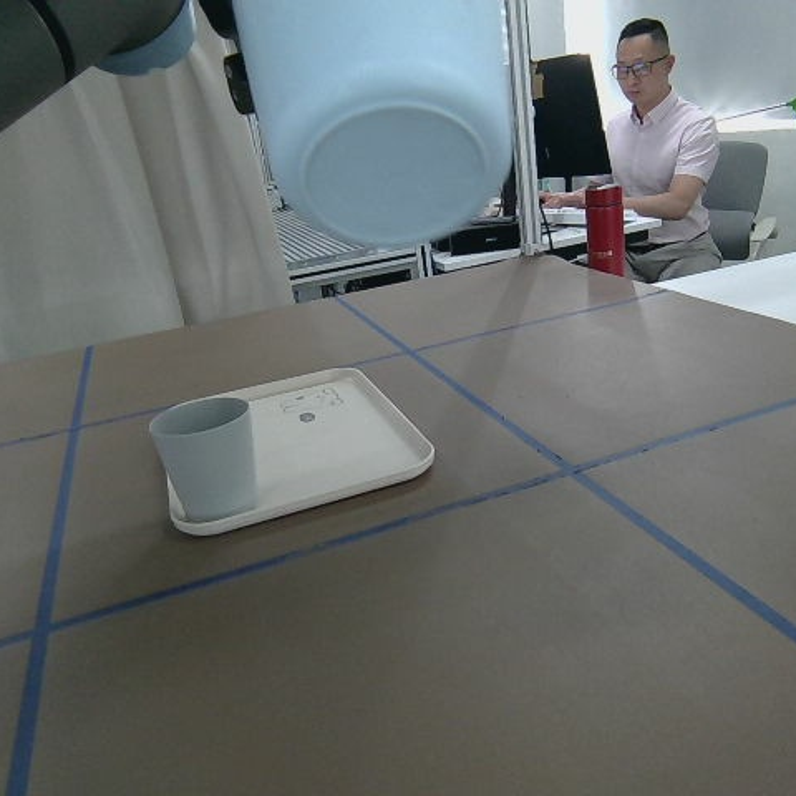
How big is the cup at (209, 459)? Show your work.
Real size: about 10.0 cm
Edge pixels: (195, 400), (224, 516)
Size in pixels = sqrt((224 - 195)^2 + (516 - 400)^2) = 120 px
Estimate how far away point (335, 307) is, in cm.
125.3
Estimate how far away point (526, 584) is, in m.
0.484
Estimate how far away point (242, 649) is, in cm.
45.8
